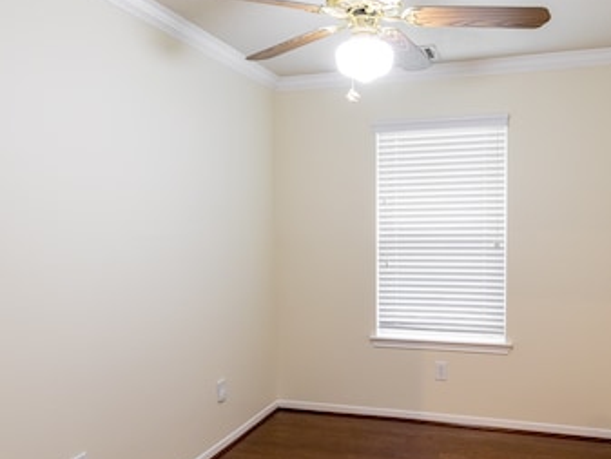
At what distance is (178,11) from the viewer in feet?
8.39

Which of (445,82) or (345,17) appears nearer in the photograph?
(345,17)

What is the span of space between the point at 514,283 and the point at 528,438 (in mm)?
977

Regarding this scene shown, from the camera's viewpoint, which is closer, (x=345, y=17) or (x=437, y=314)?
(x=345, y=17)

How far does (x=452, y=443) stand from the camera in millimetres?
2880

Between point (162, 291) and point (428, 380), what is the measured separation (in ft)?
5.91

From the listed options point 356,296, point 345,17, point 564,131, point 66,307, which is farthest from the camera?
point 356,296

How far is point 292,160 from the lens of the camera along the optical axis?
3.57 metres

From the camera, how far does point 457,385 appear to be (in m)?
3.11

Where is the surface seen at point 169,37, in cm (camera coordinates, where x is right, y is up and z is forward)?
(-66, 98, 263)

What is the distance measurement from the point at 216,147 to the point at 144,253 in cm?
82

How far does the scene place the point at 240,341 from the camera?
322cm

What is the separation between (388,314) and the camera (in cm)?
337

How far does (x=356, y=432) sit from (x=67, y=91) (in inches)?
98.2

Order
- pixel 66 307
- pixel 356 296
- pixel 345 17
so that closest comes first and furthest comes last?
pixel 345 17
pixel 66 307
pixel 356 296

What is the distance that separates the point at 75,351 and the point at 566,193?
2.72 meters

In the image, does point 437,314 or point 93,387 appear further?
point 437,314

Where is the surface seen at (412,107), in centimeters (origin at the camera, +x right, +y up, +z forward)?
(74, 82, 318)

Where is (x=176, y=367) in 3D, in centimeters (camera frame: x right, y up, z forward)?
(-63, -72, 269)

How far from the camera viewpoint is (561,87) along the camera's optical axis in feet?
9.19

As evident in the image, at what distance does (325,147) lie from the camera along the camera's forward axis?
3465 millimetres

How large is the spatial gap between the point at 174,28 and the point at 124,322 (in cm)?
148

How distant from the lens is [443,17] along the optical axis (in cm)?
166
